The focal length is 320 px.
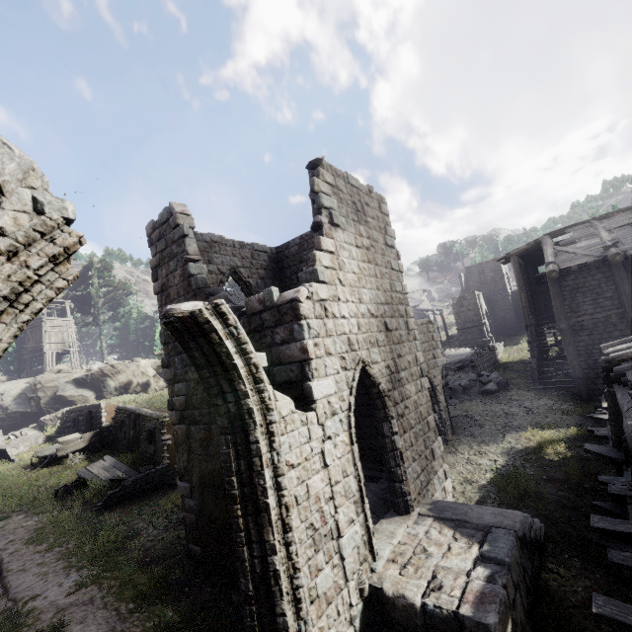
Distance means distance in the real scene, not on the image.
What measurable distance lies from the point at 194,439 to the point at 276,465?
201 inches

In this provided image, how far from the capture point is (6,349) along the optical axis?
3.27m

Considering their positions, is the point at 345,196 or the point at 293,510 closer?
the point at 293,510

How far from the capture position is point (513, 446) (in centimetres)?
1302

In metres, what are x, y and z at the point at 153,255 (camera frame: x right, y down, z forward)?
(-5.30, -1.98, 10.31)

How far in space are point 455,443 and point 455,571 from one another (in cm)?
887

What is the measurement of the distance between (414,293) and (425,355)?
36244 mm

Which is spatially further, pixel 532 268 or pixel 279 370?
pixel 532 268

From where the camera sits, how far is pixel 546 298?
25312 mm

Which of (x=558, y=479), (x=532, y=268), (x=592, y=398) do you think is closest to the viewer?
(x=558, y=479)

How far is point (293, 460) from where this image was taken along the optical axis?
5.55 meters

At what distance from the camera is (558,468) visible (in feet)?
37.0

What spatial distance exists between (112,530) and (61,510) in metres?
2.89

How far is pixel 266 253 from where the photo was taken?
14281 mm

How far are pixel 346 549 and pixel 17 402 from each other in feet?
119

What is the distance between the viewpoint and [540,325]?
83.8 ft

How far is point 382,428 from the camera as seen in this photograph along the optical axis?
328 inches

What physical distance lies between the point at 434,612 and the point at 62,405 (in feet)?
113

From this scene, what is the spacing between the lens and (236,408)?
499 centimetres

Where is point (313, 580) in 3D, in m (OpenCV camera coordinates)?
(-0.04, 4.43, 5.30)

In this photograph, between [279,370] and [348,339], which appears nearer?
[279,370]

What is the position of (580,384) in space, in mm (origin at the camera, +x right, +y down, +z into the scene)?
(13702, 3560, 16391)

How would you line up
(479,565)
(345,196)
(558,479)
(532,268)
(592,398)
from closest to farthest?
(479,565), (345,196), (558,479), (592,398), (532,268)
